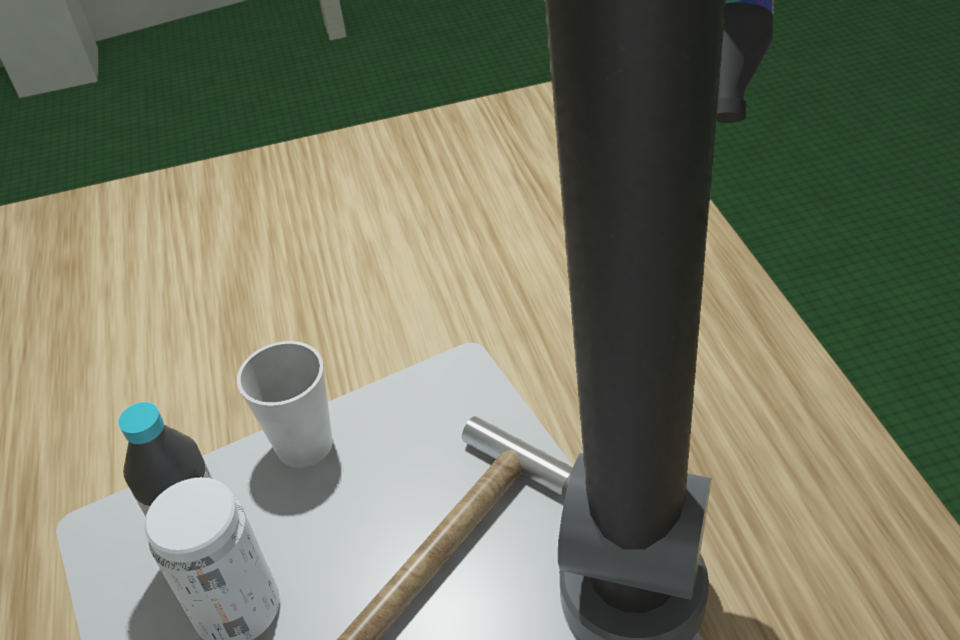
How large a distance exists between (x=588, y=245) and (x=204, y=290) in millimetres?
749

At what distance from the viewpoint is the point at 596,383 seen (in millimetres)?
529

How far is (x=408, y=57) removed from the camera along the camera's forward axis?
3179 millimetres

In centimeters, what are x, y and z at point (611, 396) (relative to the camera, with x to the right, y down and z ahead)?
(7.1, 4.1, 53.0)

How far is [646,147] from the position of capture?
1.261 ft

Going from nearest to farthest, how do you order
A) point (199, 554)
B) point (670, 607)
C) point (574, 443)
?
point (199, 554) < point (670, 607) < point (574, 443)

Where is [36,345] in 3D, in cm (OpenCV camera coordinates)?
(-47.9, 2.8, 105.9)

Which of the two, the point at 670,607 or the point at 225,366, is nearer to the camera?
the point at 670,607

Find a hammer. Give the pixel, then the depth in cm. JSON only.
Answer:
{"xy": [460, 521], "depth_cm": 82.2}

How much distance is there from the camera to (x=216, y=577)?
0.713 meters

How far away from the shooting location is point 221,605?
0.736m

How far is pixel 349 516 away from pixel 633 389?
0.421m

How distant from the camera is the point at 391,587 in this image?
781 mm

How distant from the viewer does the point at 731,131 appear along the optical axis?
2730mm

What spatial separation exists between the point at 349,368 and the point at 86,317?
1.052 ft

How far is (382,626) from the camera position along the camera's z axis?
76.5 centimetres

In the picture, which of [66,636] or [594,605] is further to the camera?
[66,636]

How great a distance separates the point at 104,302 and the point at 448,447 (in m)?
0.457

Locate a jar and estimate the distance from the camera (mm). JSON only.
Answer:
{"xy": [212, 560], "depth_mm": 702}
